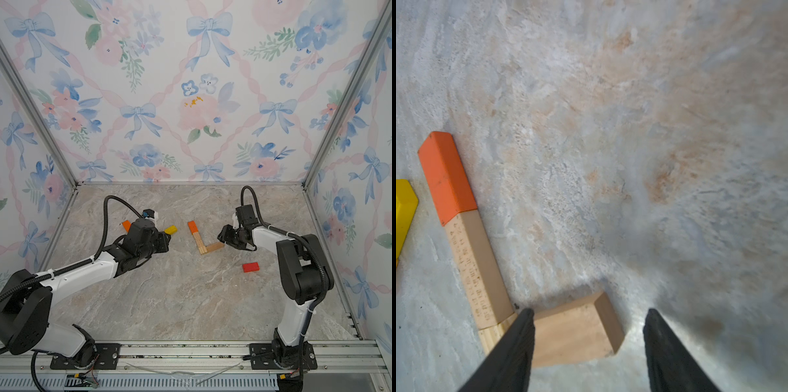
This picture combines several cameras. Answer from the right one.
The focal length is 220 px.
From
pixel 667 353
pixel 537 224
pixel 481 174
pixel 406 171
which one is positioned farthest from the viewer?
pixel 406 171

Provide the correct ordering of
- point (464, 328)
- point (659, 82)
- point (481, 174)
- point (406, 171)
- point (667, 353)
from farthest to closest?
1. point (406, 171)
2. point (464, 328)
3. point (481, 174)
4. point (659, 82)
5. point (667, 353)

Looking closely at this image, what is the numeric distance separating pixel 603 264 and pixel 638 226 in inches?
1.12

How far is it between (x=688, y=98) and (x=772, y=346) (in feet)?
0.312

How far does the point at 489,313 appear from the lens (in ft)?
0.480

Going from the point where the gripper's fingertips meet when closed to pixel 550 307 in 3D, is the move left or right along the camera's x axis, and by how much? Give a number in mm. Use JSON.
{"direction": "left", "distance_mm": 27}

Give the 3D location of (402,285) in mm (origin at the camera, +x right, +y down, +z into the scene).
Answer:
(-216, 95, 249)

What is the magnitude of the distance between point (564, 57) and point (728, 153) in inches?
3.56

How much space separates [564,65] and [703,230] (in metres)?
0.101

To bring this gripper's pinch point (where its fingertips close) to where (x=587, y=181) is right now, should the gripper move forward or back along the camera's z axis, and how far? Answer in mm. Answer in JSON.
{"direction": "forward", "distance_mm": 21}

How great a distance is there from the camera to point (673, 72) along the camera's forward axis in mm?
91

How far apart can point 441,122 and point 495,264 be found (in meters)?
0.117

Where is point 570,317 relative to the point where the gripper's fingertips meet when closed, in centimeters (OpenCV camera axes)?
(-1.1, 0.9, 1.9)

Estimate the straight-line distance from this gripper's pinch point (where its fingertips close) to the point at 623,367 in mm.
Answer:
44

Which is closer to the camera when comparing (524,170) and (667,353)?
(667,353)

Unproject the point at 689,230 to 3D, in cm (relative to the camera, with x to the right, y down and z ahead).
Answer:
(4.1, 1.4, 9.4)

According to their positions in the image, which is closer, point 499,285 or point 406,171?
point 499,285

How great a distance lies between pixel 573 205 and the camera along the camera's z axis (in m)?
0.122

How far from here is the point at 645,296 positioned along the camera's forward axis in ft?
0.351

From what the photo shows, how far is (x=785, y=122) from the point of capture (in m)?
0.075

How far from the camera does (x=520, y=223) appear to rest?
0.144 meters

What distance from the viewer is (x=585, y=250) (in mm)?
121

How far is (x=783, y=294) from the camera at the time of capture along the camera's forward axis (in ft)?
0.264

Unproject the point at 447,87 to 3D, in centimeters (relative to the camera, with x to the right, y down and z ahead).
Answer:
(-11.1, -7.8, 16.9)

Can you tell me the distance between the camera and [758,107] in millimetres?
78

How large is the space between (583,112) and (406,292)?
27.9 cm

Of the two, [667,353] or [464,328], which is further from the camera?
[464,328]
